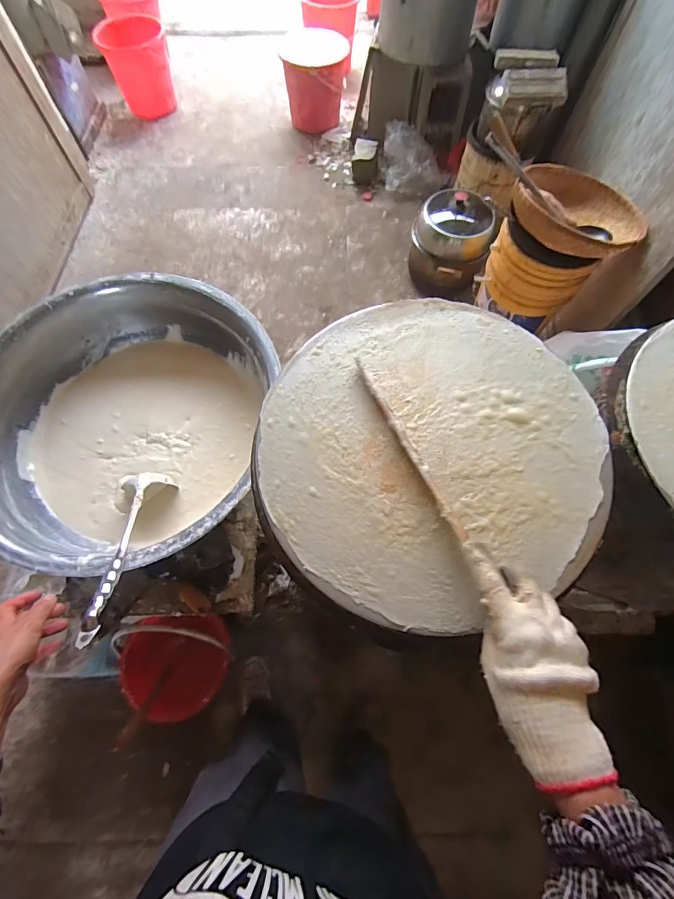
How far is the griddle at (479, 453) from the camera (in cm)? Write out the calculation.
Edges: (257, 466), (610, 466)
Real size ~ 41.0 cm
Apparent size = 610 - 257 = 353 px
Focal length ~ 400 px
Distance = focal length * real size / apparent size = 400 * 41.0 / 353 = 46.5 cm
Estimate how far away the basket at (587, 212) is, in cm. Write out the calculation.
Edges: (513, 187), (641, 241)
Real size ~ 39.4 cm
Apparent size = sqrt((641 - 513)**2 + (241 - 187)**2) = 139 px
Distance = focal length * real size / apparent size = 400 * 39.4 / 139 = 113.4 cm
